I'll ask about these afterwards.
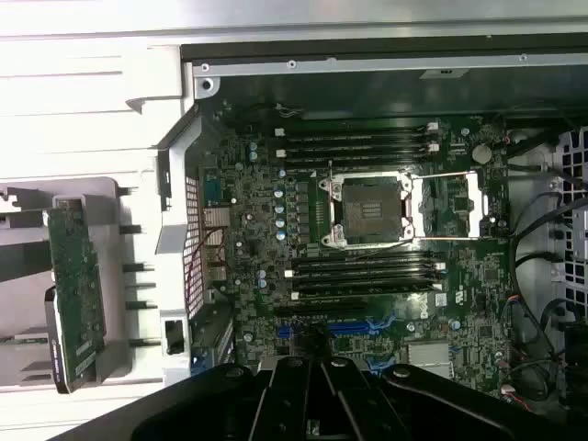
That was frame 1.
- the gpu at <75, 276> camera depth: 31.3 cm
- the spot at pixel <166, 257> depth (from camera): 20.7 cm
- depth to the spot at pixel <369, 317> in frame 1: 36.3 cm
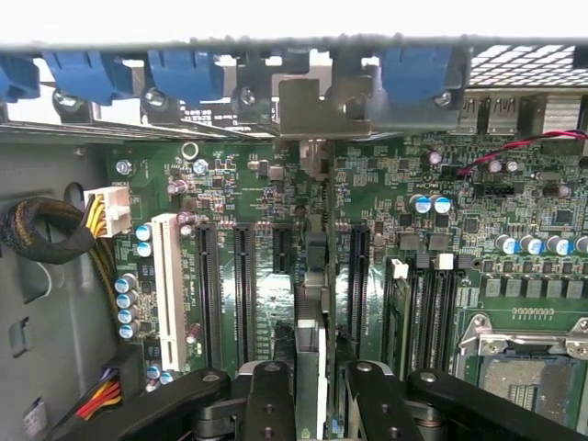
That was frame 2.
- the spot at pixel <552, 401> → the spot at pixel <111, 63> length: 26.1 cm
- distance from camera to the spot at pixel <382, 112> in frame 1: 34.5 cm
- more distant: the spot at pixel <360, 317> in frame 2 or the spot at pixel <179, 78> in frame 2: The spot at pixel <360, 317> in frame 2
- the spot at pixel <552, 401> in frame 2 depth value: 20.3 cm
